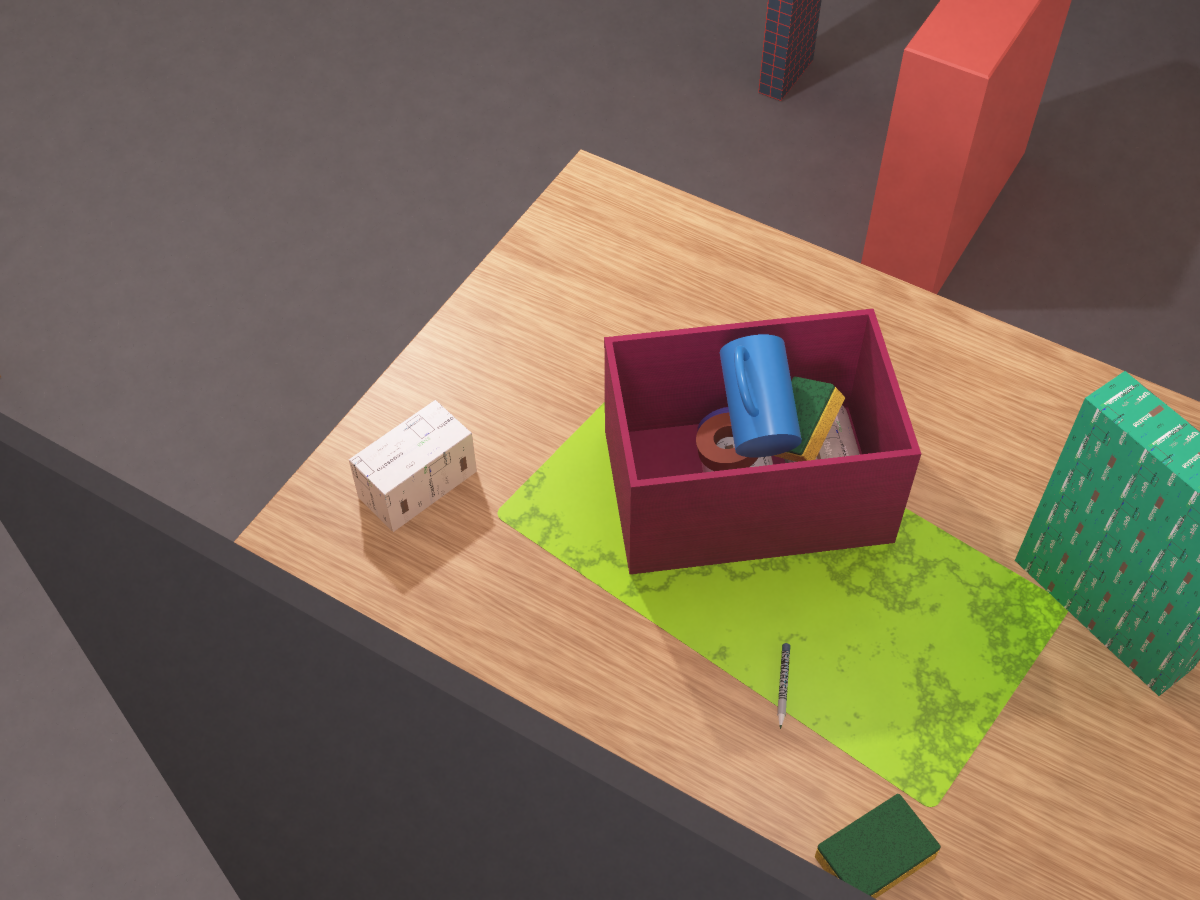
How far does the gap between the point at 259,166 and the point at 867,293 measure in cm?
189.1

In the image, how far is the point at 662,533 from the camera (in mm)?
1516

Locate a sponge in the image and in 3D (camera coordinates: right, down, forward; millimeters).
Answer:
(879, 848), at (266, 380, 1362)

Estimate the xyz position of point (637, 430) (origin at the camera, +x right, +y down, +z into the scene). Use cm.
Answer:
(4.4, -2.3, 168.8)

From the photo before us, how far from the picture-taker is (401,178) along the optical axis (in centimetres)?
324.8

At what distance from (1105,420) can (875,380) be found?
0.294 m

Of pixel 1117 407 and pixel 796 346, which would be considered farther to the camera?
pixel 796 346

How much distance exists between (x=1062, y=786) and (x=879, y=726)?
7.36 inches

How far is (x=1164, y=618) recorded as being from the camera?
55.60 inches

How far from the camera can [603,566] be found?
1582mm

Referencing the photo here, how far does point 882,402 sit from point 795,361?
119mm

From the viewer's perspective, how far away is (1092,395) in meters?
1.347

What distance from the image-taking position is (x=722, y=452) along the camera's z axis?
5.082ft

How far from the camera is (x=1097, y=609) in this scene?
1.499 meters

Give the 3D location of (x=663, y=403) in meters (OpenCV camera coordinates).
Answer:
(0.073, -0.054, 1.652)

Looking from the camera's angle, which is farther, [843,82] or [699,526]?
[843,82]

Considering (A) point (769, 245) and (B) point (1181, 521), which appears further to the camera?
(A) point (769, 245)

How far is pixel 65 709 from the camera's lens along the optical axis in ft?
8.125
